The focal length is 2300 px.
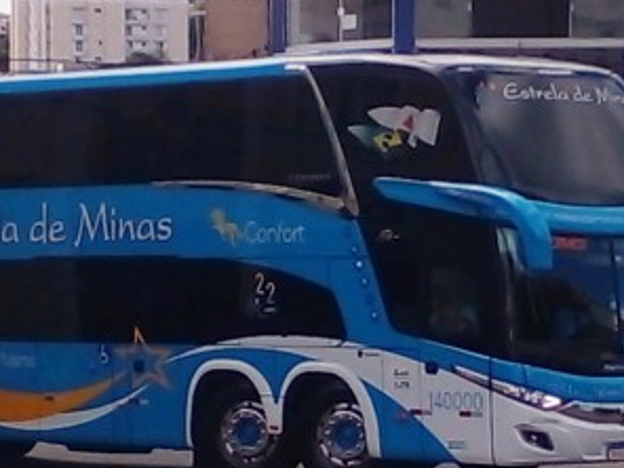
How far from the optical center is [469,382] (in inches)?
847

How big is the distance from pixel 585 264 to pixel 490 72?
2000mm

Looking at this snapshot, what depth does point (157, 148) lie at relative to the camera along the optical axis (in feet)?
76.5

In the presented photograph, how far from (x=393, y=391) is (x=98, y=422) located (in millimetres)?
3670

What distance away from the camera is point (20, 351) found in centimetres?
2455

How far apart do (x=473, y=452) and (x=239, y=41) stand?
46.4m

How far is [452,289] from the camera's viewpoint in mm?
21600

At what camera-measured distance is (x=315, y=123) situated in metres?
22.2

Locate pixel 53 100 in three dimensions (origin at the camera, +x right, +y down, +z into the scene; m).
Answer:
(-2.70, -1.40, 24.04)

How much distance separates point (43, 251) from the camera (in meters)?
24.2

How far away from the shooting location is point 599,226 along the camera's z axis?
853 inches

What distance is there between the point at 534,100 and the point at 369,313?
254cm

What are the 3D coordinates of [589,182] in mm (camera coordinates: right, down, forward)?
(2612, -486, 21878)

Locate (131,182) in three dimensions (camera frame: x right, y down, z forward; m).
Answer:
(-1.84, -0.53, 23.46)

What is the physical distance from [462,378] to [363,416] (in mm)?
1183

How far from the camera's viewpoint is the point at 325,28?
1782 inches

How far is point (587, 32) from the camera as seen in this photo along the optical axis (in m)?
44.7

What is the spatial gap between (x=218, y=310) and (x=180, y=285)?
51cm
